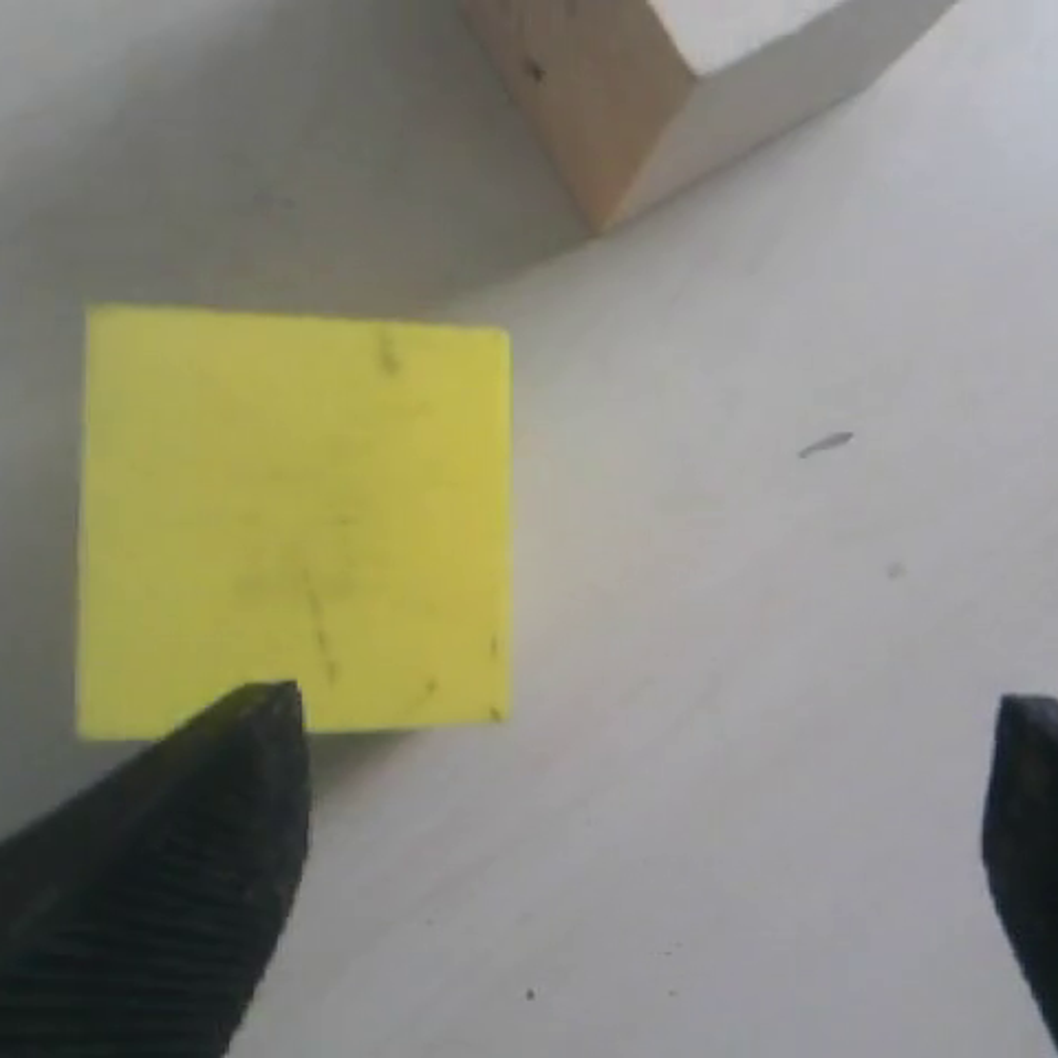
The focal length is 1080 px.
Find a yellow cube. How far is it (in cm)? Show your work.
Location: (294, 479)
Endpoints: (81, 522), (509, 525)
Size in pixels = √((509 − 81)² + (525 − 522)²) = 428 px
Actual size ≈ 6.0 cm
Depth = focal length × actual size ÷ size in pixels = 1080 × 6.0 ÷ 428 = 15.1 cm
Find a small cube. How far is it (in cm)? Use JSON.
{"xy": [642, 93], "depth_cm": 17.2}
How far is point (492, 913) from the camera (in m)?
0.222
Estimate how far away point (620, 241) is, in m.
0.236
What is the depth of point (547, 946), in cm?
22.4
